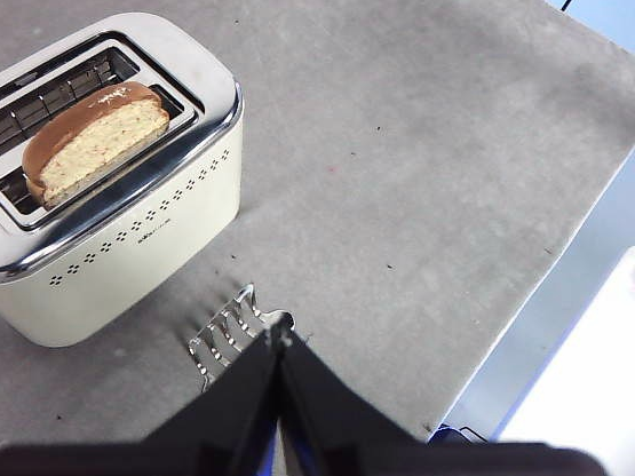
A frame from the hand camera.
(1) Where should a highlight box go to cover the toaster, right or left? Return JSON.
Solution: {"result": "left"}
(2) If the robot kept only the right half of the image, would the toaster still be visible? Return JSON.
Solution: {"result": "no"}
